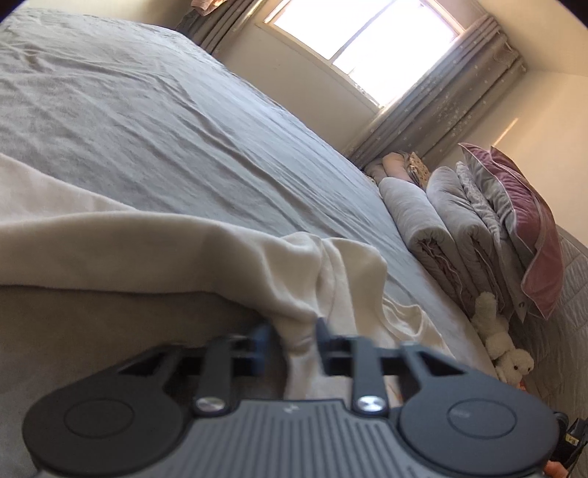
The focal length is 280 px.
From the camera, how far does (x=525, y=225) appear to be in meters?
0.503

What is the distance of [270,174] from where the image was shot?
36.6cm

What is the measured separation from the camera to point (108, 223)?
94mm

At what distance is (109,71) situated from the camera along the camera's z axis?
256mm

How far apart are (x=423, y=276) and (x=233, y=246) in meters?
0.608

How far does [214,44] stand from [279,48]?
0.534 metres

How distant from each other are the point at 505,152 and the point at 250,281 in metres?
2.243

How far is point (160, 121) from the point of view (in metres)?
0.261

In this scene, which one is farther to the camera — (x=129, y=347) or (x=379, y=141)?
(x=379, y=141)

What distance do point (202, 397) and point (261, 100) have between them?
110.2cm

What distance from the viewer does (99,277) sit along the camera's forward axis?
9.8 cm

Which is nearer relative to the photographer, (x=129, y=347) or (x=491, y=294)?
(x=129, y=347)

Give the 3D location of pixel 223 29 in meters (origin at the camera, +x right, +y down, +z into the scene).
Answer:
(-0.534, -1.852, 1.579)

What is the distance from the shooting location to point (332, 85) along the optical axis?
6.383ft

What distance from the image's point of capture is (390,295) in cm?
36.9

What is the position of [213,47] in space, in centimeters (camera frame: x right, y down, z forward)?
(-62.7, -173.1, 168.4)

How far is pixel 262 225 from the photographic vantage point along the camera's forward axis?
0.255m

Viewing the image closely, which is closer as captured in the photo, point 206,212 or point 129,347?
point 129,347

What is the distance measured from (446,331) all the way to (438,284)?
30.9 cm

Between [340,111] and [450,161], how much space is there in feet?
3.478

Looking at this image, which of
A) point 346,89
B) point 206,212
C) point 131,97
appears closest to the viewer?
point 206,212

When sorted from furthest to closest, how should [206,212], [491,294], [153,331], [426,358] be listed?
[491,294]
[206,212]
[153,331]
[426,358]

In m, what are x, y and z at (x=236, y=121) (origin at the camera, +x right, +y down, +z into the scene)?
(-0.101, -0.259, 0.462)
